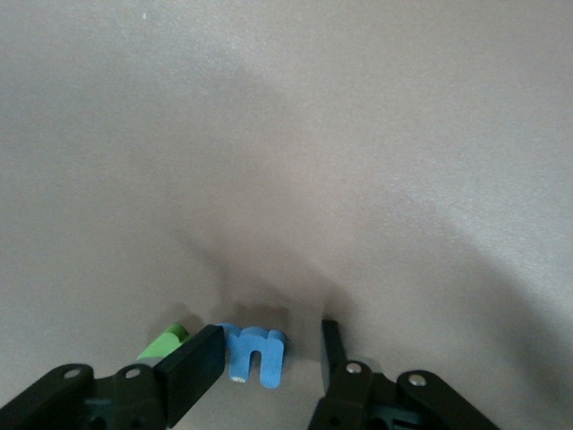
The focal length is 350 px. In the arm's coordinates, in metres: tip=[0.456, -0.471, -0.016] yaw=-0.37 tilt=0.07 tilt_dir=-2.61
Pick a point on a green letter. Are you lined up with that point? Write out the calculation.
Green letter: at (166, 343)
Going straight down, the gripper lands at: (267, 350)
Offset right in the image: about -0.039 m
Offset up in the image: about 0.015 m
Image right, in the arm's axes = (cos(yaw), sin(yaw)) = (cos(-0.37), sin(-0.37)) = (0.932, -0.362)
Image up, in the arm's axes = (-sin(yaw), cos(yaw)) = (0.362, 0.932)
Move = offset right * image right + offset up * image up = -0.039 * (0.932, -0.362) + 0.015 * (0.362, 0.932) = (-0.031, 0.028) m
Target = tip + move = (0.456, -0.471) + (-0.031, 0.028) = (0.425, -0.443) m
Length of the move = sqrt((-0.031)^2 + 0.028^2) = 0.042 m
Lined up (within 0.02 m)? 0.042 >= 0.02, so no
